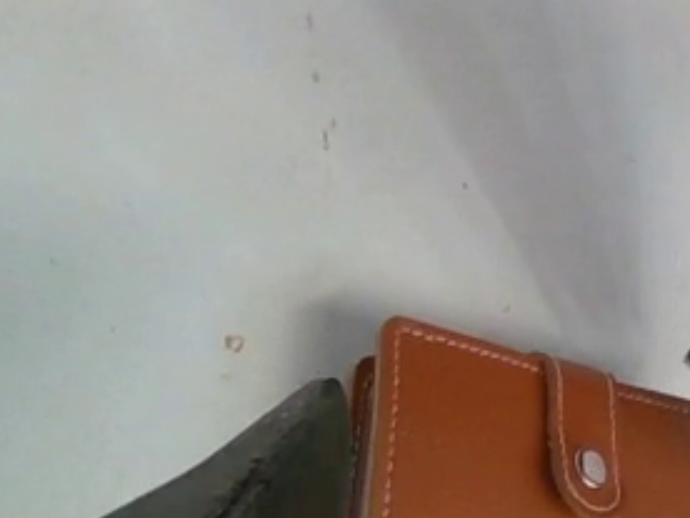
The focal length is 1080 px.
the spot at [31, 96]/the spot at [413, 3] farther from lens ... The spot at [413, 3].
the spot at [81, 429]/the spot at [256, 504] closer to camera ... The spot at [256, 504].
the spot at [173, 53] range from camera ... 9.8 inches.
